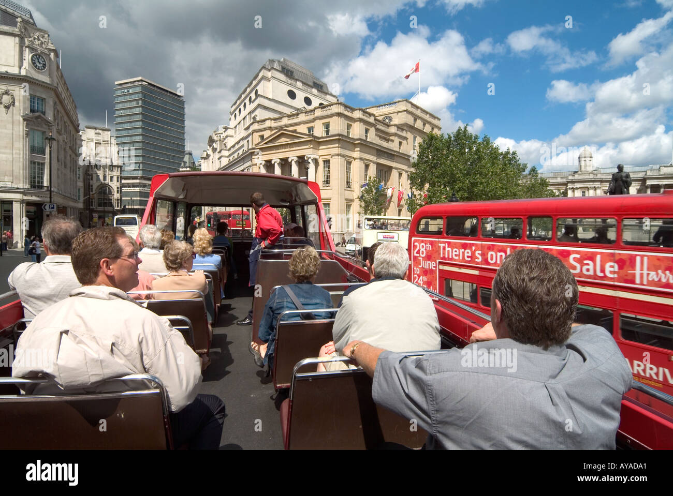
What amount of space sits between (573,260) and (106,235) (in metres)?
7.36

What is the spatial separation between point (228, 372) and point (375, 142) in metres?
55.4

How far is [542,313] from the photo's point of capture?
1.34 m

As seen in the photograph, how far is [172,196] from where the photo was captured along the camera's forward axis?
753 cm

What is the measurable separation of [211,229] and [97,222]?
70.9m

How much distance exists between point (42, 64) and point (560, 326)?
66.0m

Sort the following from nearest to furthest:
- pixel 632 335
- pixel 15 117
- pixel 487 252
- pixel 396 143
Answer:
pixel 632 335
pixel 487 252
pixel 15 117
pixel 396 143

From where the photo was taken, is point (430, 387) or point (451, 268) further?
point (451, 268)

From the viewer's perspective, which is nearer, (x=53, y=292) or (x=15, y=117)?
(x=53, y=292)

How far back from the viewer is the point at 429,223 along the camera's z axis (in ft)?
34.6

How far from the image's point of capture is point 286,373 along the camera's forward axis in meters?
3.30

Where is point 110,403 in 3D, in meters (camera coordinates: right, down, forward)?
(-1.11, 0.76, 1.73)

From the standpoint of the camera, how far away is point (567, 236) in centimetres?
676

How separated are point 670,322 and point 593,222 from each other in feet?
6.63

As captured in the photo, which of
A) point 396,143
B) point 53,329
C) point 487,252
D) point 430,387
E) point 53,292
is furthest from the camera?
point 396,143

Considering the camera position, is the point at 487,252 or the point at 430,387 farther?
the point at 487,252

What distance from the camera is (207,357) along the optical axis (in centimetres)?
413

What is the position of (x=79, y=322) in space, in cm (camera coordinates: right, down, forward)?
(-121, 35, 166)

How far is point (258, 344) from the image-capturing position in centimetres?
421

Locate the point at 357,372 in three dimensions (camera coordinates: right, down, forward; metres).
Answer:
(0.13, 0.77, 2.17)

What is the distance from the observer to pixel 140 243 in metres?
5.74

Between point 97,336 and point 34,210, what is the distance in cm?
5675

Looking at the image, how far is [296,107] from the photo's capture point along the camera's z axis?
77.8 meters
